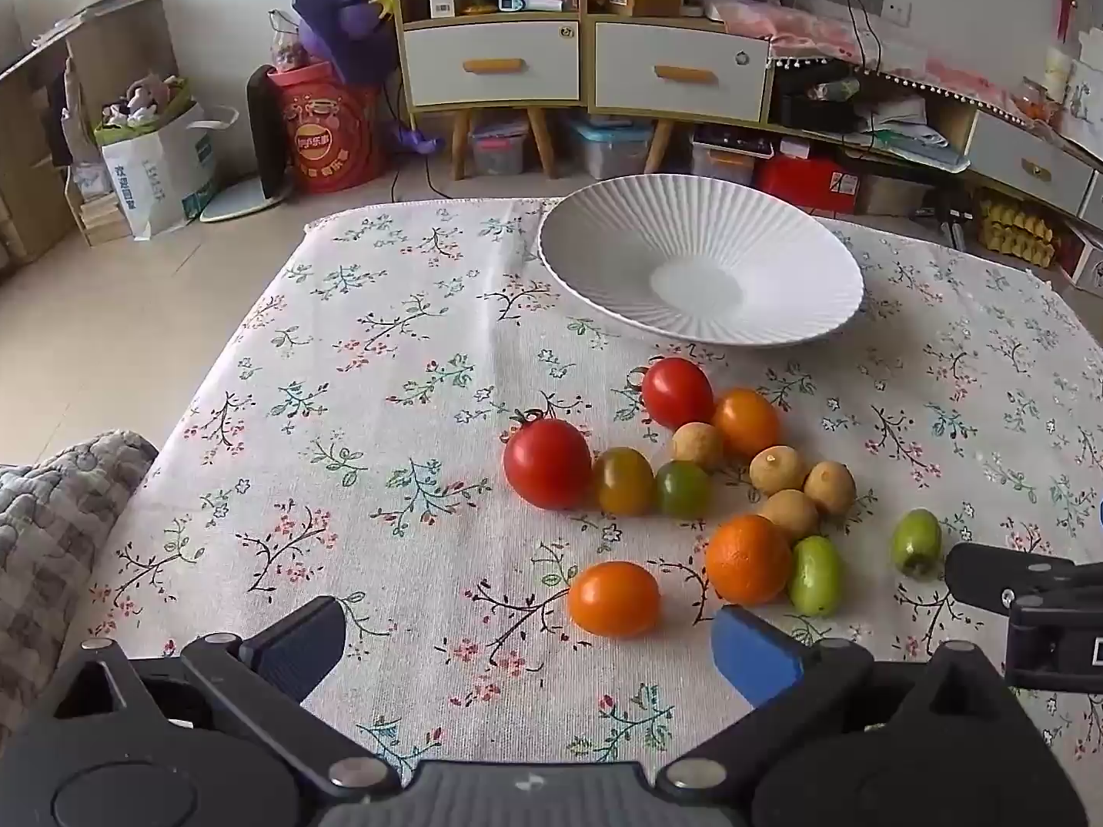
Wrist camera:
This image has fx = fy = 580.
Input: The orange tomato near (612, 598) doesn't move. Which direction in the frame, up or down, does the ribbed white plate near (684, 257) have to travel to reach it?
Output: down
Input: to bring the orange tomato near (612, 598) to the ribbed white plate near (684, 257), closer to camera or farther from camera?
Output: farther
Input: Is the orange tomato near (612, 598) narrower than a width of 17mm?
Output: nope
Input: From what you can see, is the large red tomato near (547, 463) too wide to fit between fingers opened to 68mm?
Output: nope
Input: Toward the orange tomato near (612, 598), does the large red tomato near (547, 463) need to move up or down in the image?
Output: down
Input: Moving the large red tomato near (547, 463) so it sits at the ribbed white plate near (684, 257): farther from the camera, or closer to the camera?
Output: farther
